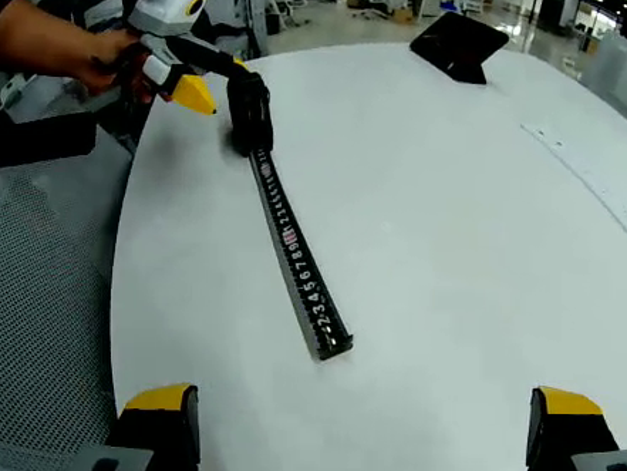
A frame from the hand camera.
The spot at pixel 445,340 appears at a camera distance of 8 inches.
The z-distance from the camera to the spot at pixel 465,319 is 8 inches.
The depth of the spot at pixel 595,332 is 7 inches.
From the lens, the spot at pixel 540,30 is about 124 inches away.
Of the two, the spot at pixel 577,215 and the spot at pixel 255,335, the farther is the spot at pixel 577,215.
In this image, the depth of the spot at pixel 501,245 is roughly 9 inches.
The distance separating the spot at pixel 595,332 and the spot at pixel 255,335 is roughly 11 inches.
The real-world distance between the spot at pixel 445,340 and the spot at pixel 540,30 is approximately 236 inches.
